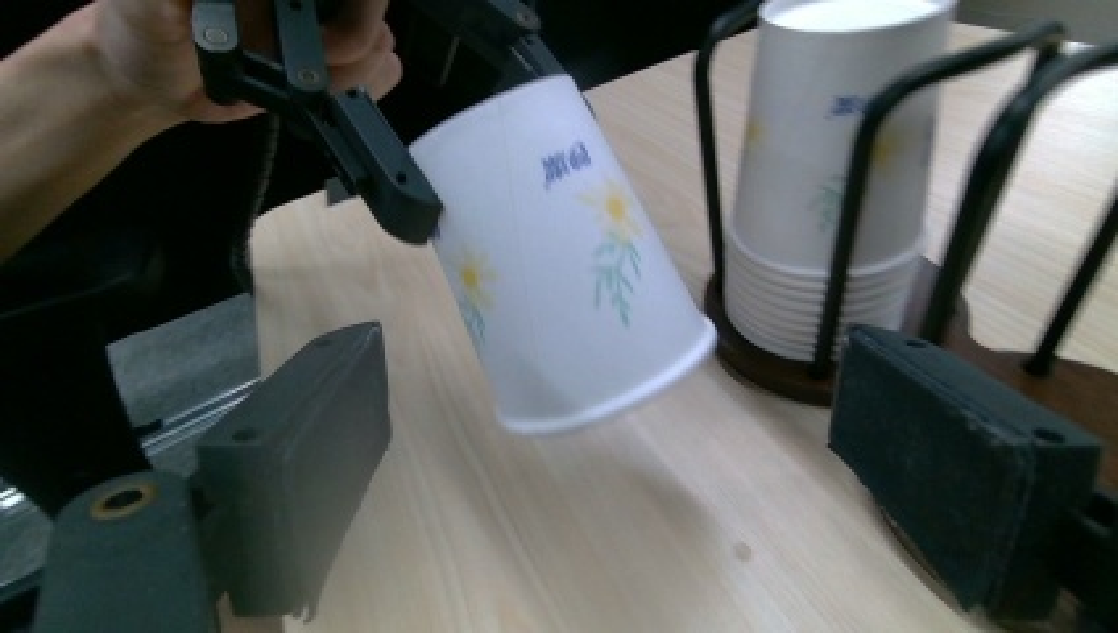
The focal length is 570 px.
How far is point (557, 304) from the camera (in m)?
0.143
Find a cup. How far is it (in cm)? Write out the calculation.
Position in the image: (589, 325)
Opposite edges: (472, 107), (622, 406)
Size in pixels = √((622 - 472)² + (406 - 107)²) = 335 px
True size ≈ 8.2 cm
Depth = focal length × true size / size in pixels = 570 × 8.2 / 335 = 14.0 cm
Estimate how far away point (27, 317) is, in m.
0.301
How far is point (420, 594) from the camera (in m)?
0.198
